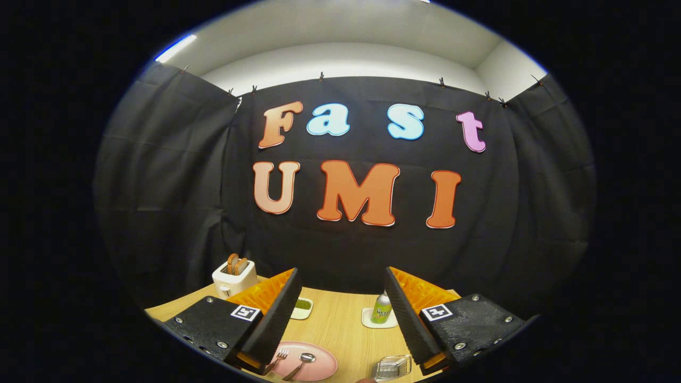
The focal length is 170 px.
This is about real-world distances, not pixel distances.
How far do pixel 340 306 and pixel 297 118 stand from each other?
107.2 cm

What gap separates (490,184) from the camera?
2.173 feet

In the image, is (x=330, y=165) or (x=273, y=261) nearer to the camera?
(x=330, y=165)

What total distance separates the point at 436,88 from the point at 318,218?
1100 mm

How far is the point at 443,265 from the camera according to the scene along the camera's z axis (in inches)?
28.59

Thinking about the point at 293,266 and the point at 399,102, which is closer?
the point at 399,102

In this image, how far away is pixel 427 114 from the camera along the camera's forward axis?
723 mm

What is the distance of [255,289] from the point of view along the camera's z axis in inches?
3.79

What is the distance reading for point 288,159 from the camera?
84.7 centimetres

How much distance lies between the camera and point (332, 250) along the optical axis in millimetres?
815

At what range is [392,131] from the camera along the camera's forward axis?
75.6cm

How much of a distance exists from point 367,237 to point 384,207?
17.7 cm

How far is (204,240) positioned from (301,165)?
2.658 feet

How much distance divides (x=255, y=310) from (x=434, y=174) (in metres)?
0.823

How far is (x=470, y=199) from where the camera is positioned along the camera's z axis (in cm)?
69.0

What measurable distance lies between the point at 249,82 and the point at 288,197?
134.0cm

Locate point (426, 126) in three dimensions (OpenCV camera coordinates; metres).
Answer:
(0.401, -0.403, 0.721)

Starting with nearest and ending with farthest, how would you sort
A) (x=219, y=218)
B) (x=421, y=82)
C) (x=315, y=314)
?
(x=315, y=314) → (x=421, y=82) → (x=219, y=218)

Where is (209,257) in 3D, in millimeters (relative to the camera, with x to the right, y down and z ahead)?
(-865, 434, 801)

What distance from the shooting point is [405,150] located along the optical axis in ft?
2.429

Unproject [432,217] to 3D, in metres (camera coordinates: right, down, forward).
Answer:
(0.404, 0.102, 0.730)

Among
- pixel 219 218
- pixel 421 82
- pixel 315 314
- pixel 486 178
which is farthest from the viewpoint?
pixel 219 218
